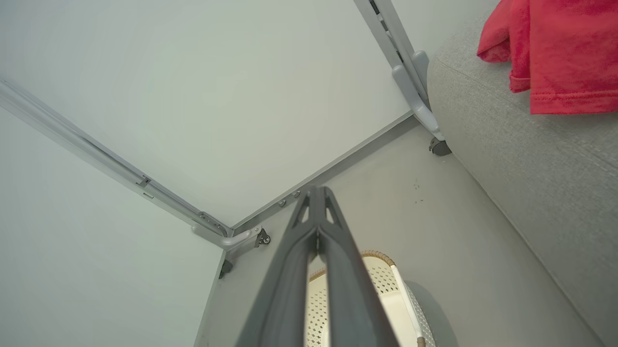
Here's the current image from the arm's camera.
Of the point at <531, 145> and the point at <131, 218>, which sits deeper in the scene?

point at <131, 218>

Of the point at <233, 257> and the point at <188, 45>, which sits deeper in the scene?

point at <233, 257>

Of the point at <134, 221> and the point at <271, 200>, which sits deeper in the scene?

point at <271, 200>

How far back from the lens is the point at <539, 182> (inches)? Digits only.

8.9

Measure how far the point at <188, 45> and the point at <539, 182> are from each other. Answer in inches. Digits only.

32.0

